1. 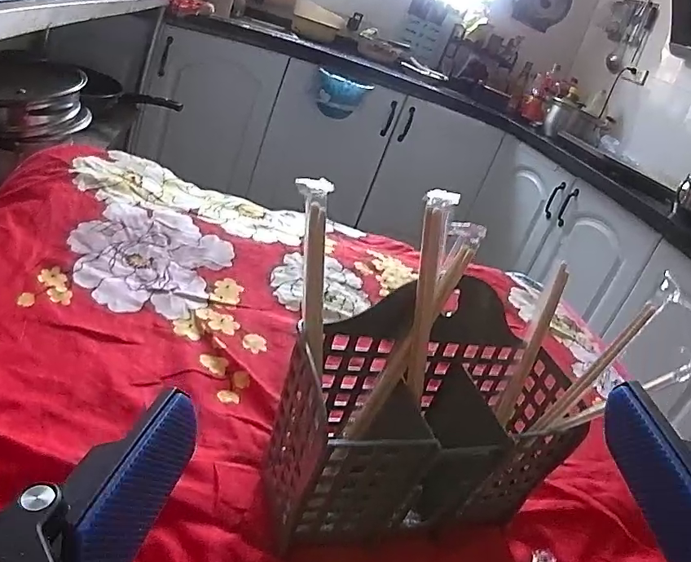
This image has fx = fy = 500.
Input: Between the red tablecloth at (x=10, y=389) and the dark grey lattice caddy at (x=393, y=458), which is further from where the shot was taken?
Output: The red tablecloth.
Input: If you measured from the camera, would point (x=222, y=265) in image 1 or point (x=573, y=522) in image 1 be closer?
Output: Point (x=573, y=522) in image 1.
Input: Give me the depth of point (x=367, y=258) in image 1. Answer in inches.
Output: 23.3 inches.
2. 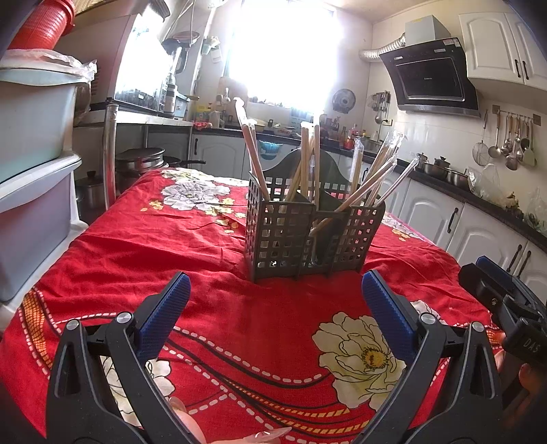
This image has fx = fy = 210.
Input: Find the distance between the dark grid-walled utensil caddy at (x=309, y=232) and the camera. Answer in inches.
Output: 9.5 inches.
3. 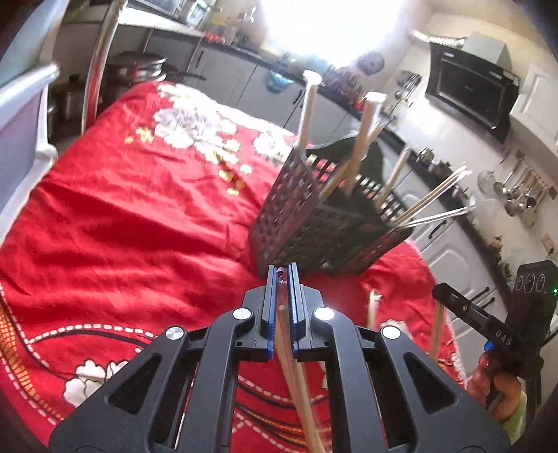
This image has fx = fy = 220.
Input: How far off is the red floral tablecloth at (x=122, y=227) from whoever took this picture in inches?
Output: 6.5 inches.
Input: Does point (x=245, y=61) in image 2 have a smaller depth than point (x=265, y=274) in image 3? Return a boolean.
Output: False
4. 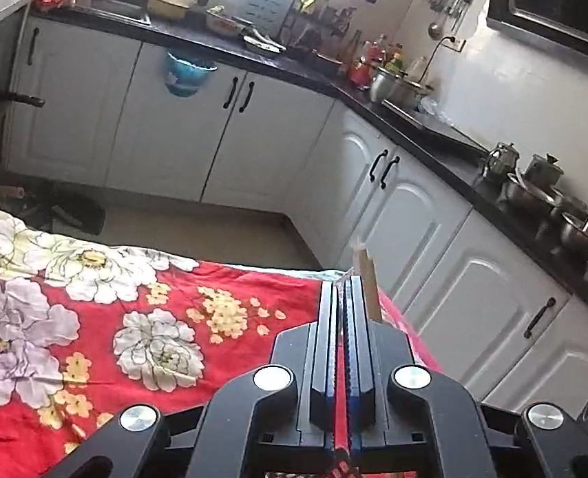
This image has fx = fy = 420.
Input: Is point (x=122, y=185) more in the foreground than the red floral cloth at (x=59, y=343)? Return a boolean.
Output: False
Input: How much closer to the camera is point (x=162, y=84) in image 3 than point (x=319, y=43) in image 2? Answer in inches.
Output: 54.9 inches.
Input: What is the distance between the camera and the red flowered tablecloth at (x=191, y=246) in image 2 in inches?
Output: 11.1 inches.
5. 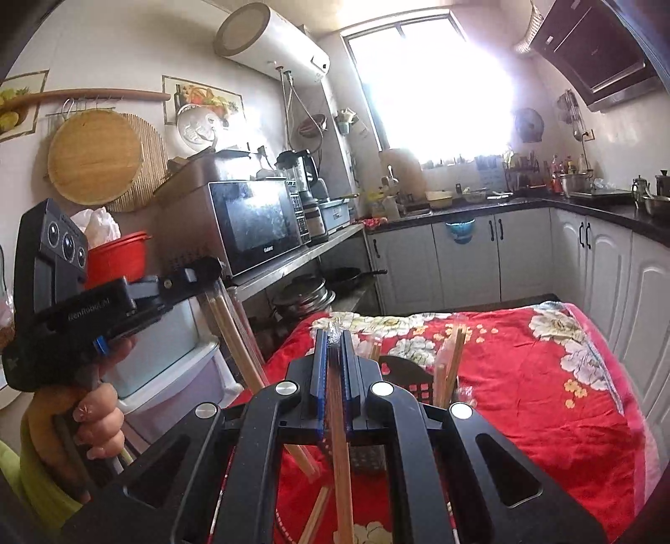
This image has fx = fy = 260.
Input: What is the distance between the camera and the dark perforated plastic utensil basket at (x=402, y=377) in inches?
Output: 11.1 inches.
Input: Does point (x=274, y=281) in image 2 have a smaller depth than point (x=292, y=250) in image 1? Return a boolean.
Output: True
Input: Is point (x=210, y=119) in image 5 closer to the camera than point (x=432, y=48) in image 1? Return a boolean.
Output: True
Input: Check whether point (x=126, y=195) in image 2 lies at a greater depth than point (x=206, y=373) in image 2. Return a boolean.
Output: True
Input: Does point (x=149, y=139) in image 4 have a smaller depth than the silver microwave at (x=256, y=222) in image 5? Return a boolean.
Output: False
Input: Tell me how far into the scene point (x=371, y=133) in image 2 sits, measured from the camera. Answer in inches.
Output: 78.8 inches.
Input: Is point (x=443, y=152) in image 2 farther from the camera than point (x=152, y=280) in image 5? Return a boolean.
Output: True
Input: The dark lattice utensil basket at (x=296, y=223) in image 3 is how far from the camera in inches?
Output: 6.9 inches.
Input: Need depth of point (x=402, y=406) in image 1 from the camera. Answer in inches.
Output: 10.5 inches.
